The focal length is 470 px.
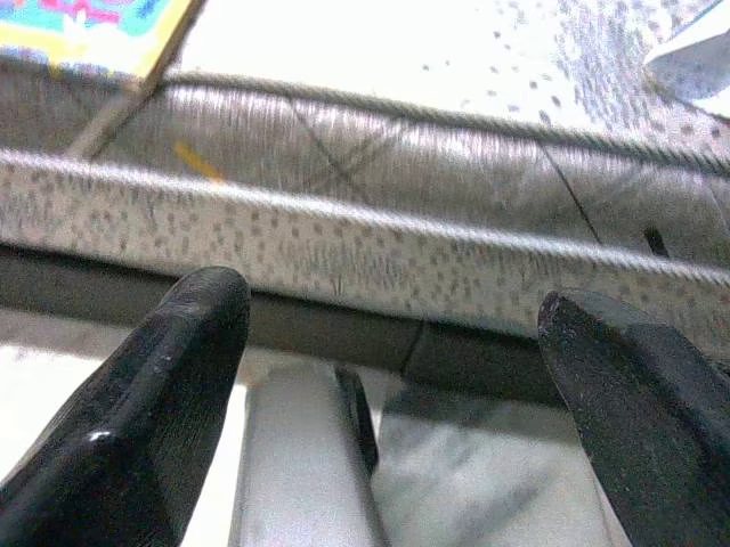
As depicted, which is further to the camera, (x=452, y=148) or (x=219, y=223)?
(x=219, y=223)

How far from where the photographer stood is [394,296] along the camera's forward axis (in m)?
0.383

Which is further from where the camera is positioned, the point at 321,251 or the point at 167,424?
the point at 321,251

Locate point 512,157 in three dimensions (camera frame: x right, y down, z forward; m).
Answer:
(0.080, -0.064, 0.252)

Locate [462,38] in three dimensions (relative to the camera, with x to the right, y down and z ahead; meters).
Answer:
(0.057, -0.141, 0.274)

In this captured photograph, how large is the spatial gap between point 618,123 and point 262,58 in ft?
0.650

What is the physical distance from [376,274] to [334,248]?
0.135ft

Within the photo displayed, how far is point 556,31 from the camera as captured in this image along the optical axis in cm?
28.3

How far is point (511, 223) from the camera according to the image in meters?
0.278

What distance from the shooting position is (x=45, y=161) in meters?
0.304

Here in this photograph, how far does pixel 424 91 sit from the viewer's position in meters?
0.253

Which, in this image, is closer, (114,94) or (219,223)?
(114,94)

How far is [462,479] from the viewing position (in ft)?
1.817

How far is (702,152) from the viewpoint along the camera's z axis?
0.245 meters

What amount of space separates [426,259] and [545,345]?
0.224 m

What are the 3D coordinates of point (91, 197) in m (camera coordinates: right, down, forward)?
(-0.196, -0.056, 0.331)

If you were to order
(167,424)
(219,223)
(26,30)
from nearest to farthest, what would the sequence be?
(167,424) → (26,30) → (219,223)

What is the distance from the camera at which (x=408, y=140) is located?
10.00 inches

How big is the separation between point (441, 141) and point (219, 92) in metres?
0.125

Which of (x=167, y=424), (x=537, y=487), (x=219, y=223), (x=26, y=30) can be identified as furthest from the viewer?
(x=537, y=487)

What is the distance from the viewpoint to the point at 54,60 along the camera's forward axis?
0.792 ft

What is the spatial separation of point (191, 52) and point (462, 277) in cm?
22.2

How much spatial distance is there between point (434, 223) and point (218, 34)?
166mm
